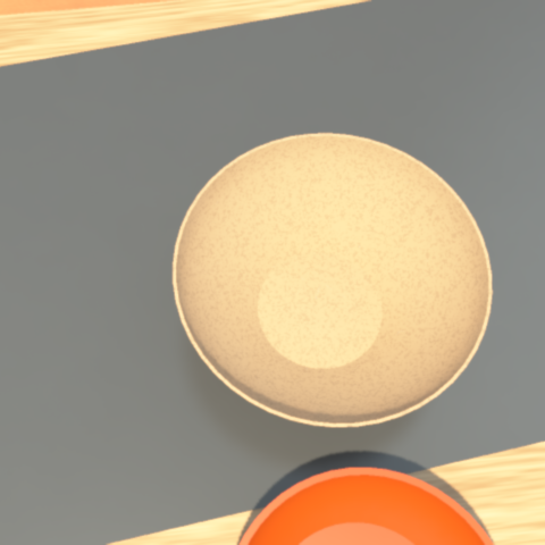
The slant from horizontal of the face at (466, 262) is 63 degrees.
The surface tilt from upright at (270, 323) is 90 degrees.
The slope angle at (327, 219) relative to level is 43 degrees.
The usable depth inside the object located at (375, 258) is 0.058 m.
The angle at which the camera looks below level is 67 degrees.
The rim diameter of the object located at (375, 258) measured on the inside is 0.162 m.
